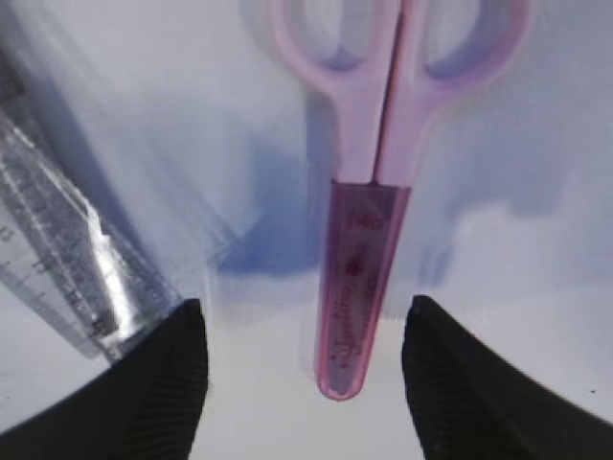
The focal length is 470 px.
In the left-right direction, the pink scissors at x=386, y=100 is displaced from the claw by 0.02m to the right.
